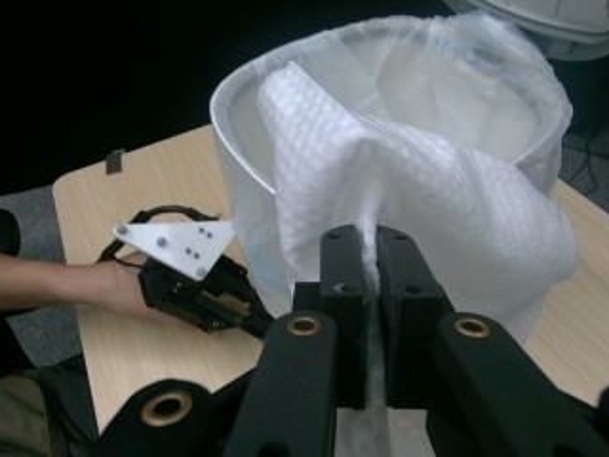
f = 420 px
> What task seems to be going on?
The gripper seems to be putting a white sheet into a lined bin, or taking it out.
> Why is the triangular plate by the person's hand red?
It's white, not red.
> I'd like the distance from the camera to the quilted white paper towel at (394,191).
13.4 cm.
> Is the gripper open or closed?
The gripper is closed, pinching some white material.
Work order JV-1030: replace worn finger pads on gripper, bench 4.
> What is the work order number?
The work order number is JV-1030.
